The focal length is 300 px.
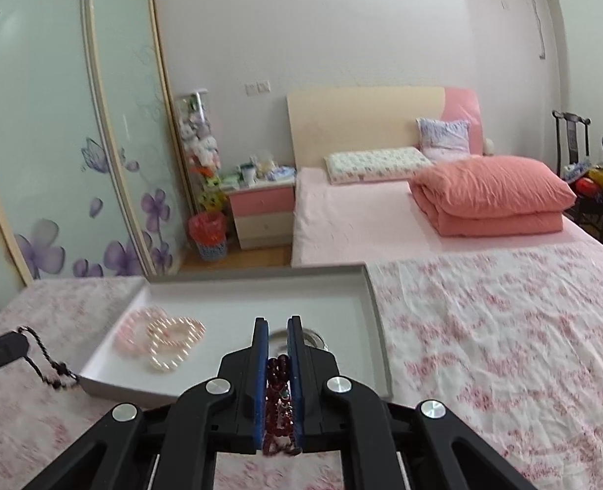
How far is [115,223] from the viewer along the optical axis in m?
1.416

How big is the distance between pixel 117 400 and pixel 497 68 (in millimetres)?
2937

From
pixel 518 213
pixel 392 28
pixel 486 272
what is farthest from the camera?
pixel 392 28

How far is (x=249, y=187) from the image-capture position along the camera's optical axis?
2.011 metres

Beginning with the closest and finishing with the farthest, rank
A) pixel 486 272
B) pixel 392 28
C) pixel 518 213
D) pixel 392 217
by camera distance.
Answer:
pixel 486 272 < pixel 518 213 < pixel 392 217 < pixel 392 28

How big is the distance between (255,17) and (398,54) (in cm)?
109.6

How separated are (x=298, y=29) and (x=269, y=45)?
24.8 cm

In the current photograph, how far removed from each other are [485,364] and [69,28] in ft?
6.305

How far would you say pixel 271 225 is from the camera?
6.913ft

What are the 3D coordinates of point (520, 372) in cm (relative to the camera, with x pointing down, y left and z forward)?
(12.7, -22.9, 23.1)

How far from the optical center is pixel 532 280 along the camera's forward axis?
0.355 m

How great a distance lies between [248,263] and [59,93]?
1.555 m

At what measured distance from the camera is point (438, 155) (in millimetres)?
1879

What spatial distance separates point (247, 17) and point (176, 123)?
100.0cm

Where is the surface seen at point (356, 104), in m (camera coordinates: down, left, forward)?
(-1.009, -0.409, 2.005)

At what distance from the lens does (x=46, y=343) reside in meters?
0.332

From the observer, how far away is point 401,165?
1.758m

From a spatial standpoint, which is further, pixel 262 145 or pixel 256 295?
pixel 262 145

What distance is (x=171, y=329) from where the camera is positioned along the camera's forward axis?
1.122ft

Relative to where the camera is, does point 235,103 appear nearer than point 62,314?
No

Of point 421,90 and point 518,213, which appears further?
point 421,90

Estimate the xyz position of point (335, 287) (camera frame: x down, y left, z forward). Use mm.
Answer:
(56, -45, 400)

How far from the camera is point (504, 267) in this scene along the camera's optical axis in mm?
396
